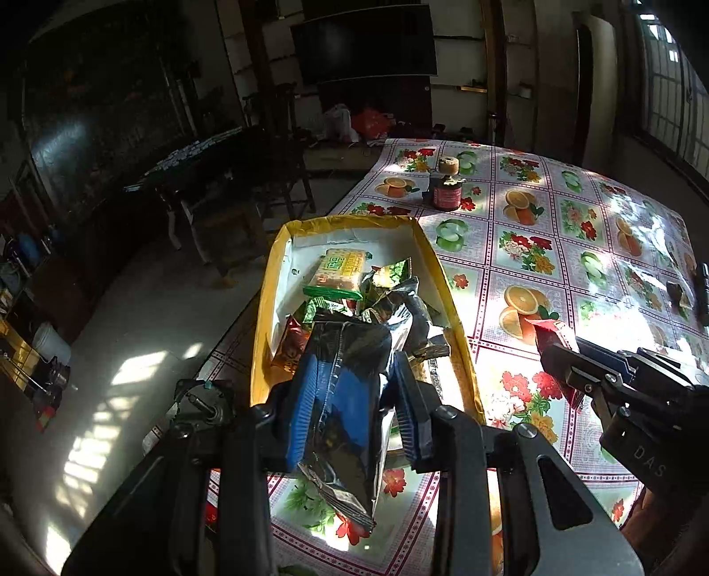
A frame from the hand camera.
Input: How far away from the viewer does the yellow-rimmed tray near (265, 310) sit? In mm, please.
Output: Roughly 266 millimeters.
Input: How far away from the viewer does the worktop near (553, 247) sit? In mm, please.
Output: Roughly 339 millimeters.
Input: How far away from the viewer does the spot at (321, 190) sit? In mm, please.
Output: Roughly 2104 millimeters.
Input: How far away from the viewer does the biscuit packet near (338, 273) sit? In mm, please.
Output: Roughly 292 millimeters.
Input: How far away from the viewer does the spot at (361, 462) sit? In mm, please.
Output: Roughly 90 millimeters.
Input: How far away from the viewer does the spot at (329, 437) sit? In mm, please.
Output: Roughly 98 millimeters.
